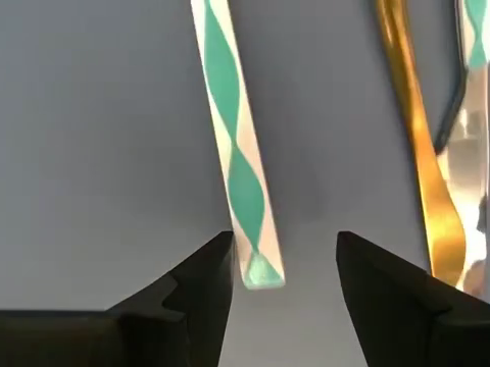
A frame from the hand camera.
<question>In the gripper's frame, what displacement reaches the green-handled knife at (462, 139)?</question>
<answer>right 6.2 cm, then up 3.2 cm, then forward 1.7 cm</answer>
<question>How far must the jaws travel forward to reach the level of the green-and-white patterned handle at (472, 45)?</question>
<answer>1.3 cm</answer>
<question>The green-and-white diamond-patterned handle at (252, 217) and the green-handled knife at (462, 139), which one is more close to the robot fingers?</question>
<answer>the green-and-white diamond-patterned handle</answer>
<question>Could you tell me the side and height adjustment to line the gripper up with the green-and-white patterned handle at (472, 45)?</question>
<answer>right 5.6 cm, then up 6.2 cm</answer>
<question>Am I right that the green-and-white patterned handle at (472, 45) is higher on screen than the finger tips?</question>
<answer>yes</answer>
